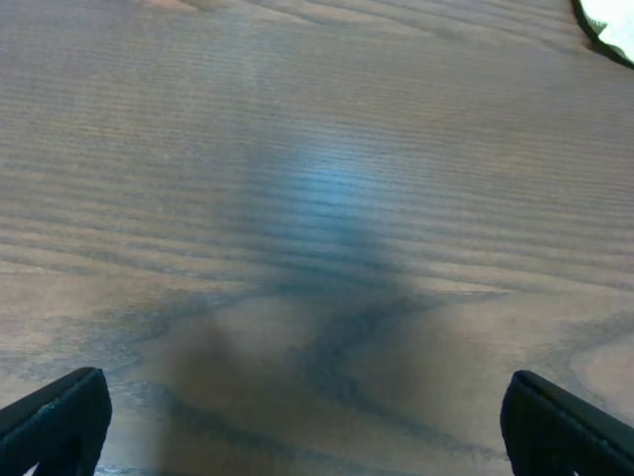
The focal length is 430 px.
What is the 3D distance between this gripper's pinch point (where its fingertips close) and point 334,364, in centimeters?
9.4

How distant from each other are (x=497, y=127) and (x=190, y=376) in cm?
22.2

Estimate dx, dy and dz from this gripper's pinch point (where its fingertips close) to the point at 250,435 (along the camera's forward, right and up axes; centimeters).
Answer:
(7.3, -2.2, -4.4)

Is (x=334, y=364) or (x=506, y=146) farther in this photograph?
(x=506, y=146)

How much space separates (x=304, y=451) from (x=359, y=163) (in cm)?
14.4

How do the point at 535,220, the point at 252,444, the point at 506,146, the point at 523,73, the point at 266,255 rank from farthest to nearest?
the point at 523,73 → the point at 506,146 → the point at 535,220 → the point at 266,255 → the point at 252,444

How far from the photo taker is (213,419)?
0.169m

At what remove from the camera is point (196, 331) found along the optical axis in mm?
182

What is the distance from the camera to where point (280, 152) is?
0.752ft

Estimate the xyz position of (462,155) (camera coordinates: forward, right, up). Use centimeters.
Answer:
(24.9, 8.3, 4.7)

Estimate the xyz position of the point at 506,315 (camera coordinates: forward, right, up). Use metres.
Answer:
(0.210, 0.091, -0.037)

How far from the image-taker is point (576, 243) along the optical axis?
0.770 feet

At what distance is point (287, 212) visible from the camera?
0.703ft

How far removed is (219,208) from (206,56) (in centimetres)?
10.3

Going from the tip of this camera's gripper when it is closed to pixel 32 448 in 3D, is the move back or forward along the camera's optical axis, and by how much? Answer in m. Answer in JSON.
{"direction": "back", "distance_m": 0.026}

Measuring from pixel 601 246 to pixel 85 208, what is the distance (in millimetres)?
268

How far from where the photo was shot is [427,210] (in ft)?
0.750

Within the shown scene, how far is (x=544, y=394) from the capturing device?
81 mm

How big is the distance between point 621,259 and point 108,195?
0.880ft

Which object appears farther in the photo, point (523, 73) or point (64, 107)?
point (523, 73)

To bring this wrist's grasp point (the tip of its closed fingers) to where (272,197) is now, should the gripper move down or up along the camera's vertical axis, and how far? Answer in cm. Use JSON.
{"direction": "up", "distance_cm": 5.4}

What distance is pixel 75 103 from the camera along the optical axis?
22.1 centimetres

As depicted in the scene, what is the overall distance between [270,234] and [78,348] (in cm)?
9.5

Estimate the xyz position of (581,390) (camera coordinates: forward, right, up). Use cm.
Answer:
(19.9, 12.1, -7.0)

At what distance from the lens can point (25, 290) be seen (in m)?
0.177

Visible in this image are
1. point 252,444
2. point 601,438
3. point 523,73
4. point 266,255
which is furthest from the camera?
point 523,73

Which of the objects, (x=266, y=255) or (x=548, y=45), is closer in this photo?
(x=266, y=255)
